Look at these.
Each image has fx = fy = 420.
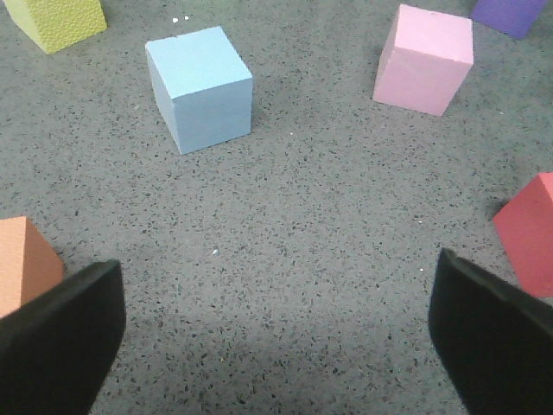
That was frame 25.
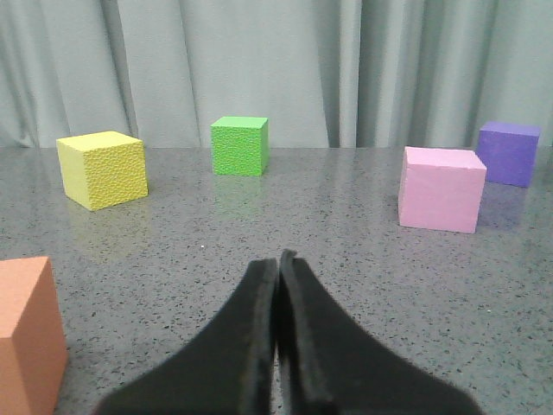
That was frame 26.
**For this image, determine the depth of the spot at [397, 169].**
about 21.6 in

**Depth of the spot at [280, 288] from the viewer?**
about 4.4 in

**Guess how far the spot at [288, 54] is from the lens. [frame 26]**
about 23.8 in

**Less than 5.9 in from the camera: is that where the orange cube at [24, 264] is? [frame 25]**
nope

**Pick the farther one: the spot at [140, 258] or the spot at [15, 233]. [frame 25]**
the spot at [140, 258]

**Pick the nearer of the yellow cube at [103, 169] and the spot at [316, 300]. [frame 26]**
the spot at [316, 300]

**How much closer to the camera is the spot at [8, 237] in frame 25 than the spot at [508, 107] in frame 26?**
17.8 in

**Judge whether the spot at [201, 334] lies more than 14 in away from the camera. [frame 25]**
nope

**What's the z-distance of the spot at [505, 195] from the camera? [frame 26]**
about 18.0 in

